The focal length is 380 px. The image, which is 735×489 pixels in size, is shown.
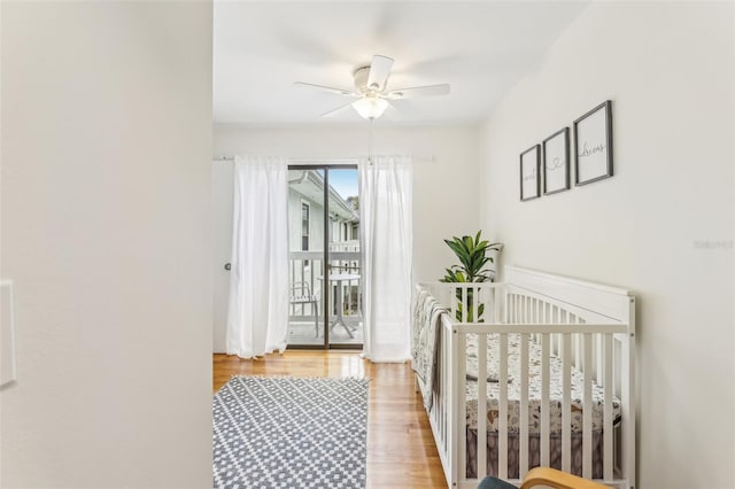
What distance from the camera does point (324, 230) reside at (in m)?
3.99

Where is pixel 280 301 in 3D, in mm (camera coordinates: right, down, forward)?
(-869, 570, 3773)

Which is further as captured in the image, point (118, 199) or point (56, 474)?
point (118, 199)

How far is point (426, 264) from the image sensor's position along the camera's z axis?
151 inches

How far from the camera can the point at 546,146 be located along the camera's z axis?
7.84ft

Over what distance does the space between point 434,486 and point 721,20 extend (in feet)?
7.02

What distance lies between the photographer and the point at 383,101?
265 centimetres

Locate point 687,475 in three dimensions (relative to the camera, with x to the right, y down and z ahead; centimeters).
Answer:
(113, 82, 133)

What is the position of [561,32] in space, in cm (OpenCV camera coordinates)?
(110, -120, 214)

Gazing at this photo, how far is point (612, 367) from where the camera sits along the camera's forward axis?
5.37ft

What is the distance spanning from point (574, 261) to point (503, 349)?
0.85 m

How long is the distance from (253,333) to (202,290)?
9.76 ft

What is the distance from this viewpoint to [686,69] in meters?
1.31

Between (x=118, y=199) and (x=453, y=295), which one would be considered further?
(x=453, y=295)

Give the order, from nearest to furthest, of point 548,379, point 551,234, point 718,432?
point 718,432 → point 548,379 → point 551,234

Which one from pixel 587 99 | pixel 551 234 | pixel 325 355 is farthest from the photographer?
pixel 325 355

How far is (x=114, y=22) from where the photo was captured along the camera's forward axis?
0.61 meters

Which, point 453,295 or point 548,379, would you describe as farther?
point 453,295

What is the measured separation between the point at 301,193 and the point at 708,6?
3503 millimetres

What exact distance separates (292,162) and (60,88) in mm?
3456

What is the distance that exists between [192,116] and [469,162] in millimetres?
3342

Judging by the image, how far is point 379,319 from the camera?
371 cm

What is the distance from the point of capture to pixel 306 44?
2.26m
